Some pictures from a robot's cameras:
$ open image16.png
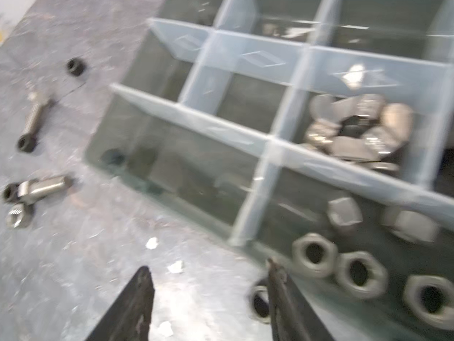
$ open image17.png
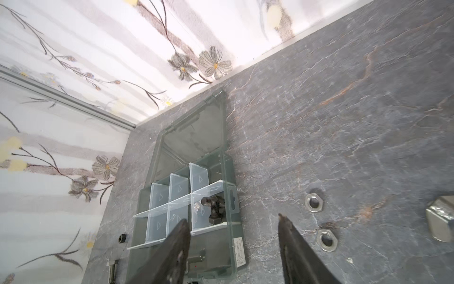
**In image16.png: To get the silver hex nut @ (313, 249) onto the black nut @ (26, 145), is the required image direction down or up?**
up

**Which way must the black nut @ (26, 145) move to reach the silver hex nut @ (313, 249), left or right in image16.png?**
right

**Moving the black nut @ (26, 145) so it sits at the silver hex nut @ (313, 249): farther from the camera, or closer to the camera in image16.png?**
closer

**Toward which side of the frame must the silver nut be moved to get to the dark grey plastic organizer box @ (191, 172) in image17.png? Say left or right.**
left

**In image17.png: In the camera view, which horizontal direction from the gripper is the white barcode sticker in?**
right

